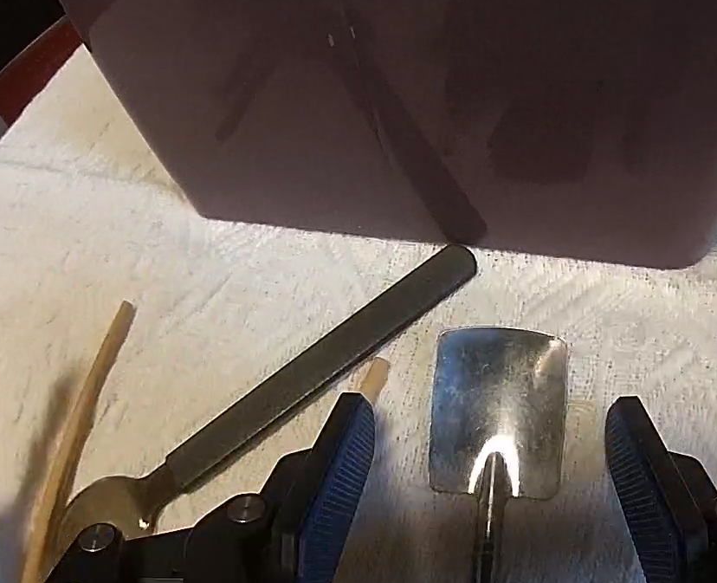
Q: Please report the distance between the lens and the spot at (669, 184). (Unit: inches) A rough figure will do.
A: It's about 4 inches away.
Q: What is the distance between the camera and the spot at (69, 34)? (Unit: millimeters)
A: About 1650 millimeters.
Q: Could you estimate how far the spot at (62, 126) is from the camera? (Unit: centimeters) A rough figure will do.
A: 26 centimeters from the camera.
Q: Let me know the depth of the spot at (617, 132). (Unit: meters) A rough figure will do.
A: Close to 0.10 meters.
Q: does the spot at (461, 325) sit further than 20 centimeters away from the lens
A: No
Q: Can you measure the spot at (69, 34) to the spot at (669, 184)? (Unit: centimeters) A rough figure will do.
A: It comes to 217 centimeters.
